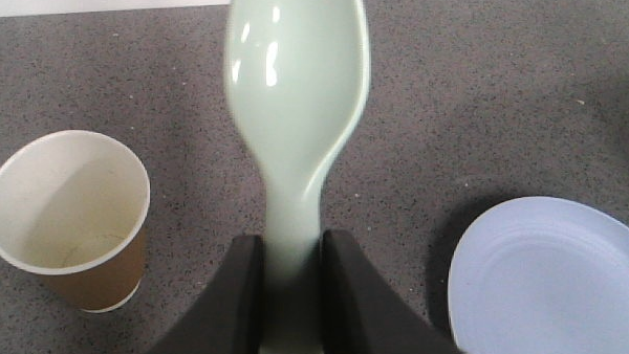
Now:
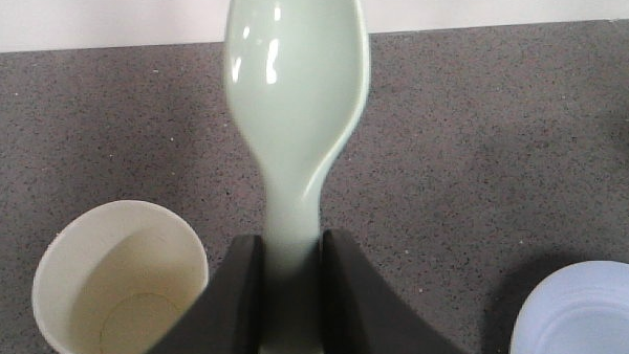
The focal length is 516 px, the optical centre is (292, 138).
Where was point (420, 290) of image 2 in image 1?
[369, 228]
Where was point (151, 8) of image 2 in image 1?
out of view
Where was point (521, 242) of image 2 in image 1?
[466, 185]
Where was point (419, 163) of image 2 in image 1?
[371, 116]
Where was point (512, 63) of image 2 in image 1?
[462, 24]
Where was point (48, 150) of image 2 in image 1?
[10, 108]
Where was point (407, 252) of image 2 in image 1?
[357, 196]
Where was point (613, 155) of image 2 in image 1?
[557, 106]
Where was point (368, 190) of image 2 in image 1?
hidden
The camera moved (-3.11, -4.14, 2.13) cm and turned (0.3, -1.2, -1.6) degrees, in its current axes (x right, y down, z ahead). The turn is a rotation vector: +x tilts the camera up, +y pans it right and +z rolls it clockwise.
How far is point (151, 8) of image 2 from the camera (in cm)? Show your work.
In image 1: out of view, so can't triangulate
Depth by eye: about 49.1 cm
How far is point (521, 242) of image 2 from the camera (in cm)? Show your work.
In image 1: (466, 185)
Lens distortion: small
Without the rotation = (466, 185) rotated by (-0.3, 1.2, 1.6) degrees = (477, 193)
Shift in y = 193 - 242 = -49 px
Pixels from centre = 193 - 138 = 55 px
Depth = (focal length * move down - pixels from centre * move ahead) / shift = (516 * (-4.14) - 55 * 2.13) / (-49) = (-2136.24 - 117.15) / (-49) = -2253.39 / (-49) = 46.0 cm
